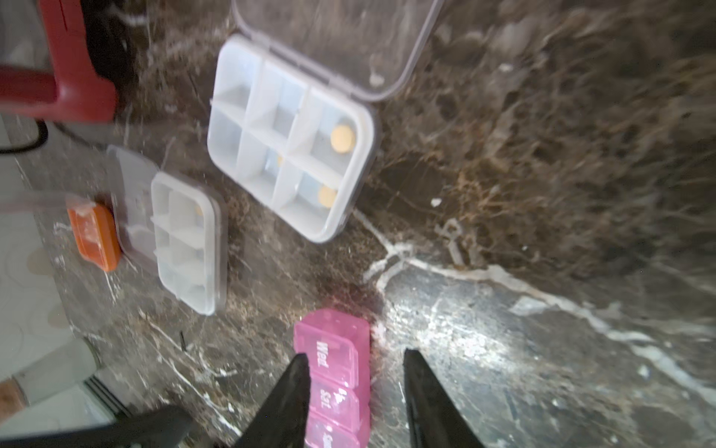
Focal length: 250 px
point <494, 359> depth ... 0.117 metres
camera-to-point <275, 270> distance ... 0.171 metres
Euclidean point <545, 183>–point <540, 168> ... 0.005 metres
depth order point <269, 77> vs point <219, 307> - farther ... point <219, 307>
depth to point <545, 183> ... 0.093 metres
